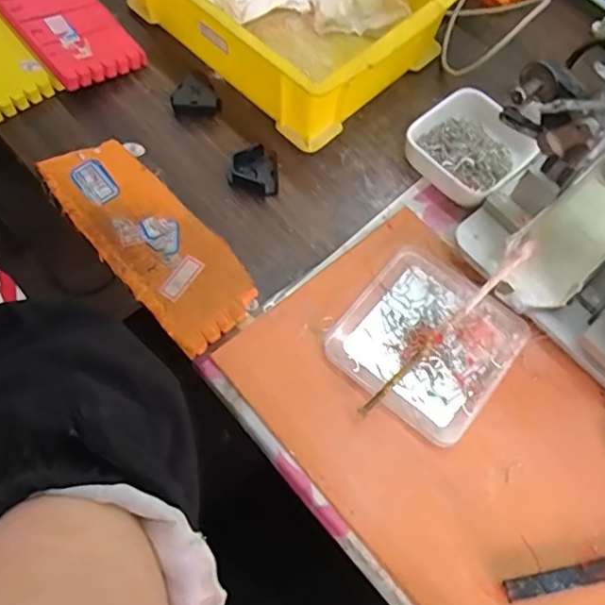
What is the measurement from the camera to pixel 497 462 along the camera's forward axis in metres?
0.361

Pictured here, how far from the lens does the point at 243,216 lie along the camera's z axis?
428mm

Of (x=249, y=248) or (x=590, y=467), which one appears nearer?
(x=590, y=467)

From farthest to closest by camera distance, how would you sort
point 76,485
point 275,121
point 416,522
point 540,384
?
point 275,121 → point 540,384 → point 416,522 → point 76,485

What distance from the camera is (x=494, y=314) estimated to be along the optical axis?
0.401 m

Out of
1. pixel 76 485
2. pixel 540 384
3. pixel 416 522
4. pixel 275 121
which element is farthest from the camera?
pixel 275 121

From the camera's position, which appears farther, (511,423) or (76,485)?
(511,423)

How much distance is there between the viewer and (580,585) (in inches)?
13.06

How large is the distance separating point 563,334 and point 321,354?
162 millimetres

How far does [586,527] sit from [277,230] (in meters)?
0.281

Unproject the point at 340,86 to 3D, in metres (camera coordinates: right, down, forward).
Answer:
(0.027, -0.154, 0.402)

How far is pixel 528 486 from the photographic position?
0.357 metres

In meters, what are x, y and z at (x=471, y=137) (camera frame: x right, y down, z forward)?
(0.136, -0.133, 0.457)

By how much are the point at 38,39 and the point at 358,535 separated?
1.478 feet

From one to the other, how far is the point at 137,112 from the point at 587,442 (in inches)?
16.60

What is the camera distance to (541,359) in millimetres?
388

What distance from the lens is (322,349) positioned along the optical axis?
1.265 feet

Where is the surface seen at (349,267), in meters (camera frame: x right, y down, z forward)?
(0.034, -0.026, 0.415)

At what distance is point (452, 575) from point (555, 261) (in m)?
0.214

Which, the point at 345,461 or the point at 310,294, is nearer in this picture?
the point at 345,461

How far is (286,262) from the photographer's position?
416 millimetres

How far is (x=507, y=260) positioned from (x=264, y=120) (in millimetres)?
225

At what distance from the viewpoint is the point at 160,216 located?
413 mm
